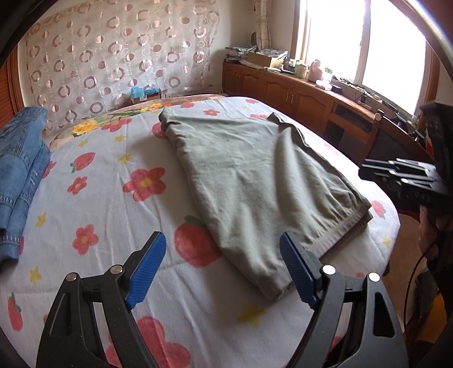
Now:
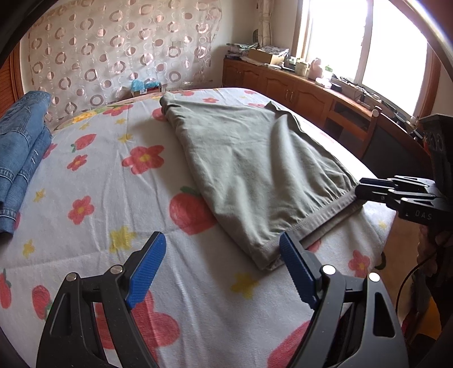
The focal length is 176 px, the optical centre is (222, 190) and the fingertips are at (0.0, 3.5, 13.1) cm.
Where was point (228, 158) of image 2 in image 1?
[232, 183]
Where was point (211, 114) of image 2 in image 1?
[213, 131]
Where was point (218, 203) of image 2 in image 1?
[223, 237]
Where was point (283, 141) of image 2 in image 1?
[288, 159]
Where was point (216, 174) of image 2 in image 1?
[220, 203]
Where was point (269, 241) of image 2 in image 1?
[277, 271]
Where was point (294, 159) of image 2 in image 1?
[299, 179]
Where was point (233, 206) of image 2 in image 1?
[238, 239]
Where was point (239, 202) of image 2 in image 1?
[245, 233]
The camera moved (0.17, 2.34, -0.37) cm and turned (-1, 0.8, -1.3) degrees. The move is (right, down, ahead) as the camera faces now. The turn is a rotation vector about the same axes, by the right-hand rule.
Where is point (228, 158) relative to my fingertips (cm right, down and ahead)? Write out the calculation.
In image 1: (232, 183)
Lens distortion: small
Without the rotation = (232, 183) rotated by (1, -0.8, 1.3) degrees = (230, 180)
Shift in y = 180 - 158 = 22 px
Pixels from centre = 180 - 190 = -10 px
Depth = (focal length * move down - pixels from centre * move ahead) / shift = (176 * 2.34 - (-10) * (-0.37)) / 22 = (411.84 - 3.7) / 22 = 408.14 / 22 = 18.6 cm
Right of the camera = (x - centre x) * depth / focal length = (228 - 222) * 18.6 / 176 = 0.6 cm
Down from the camera = (y - centre y) * depth / focal length = (158 - 190) * 18.6 / 176 = -3.4 cm
Offset = (right, down, depth) - fingertips = (0.6, -3.4, 18.6) - (0.0, 3.5, 13.1) = (0.6, -6.9, 5.5) cm
Would closing now pinch that exact spot? no
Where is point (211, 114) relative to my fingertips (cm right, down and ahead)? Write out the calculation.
In image 1: (213, 131)
Lens distortion: too large to triangulate
Depth ≈ 24.4 cm
Right of the camera ≈ -1.6 cm
Down from the camera ≈ -11.3 cm
Offset = (right, down, depth) - fingertips = (-1.6, -11.3, 24.4) - (0.0, 3.5, 13.1) = (-1.6, -14.8, 11.3) cm
Would closing now pinch that exact spot? no
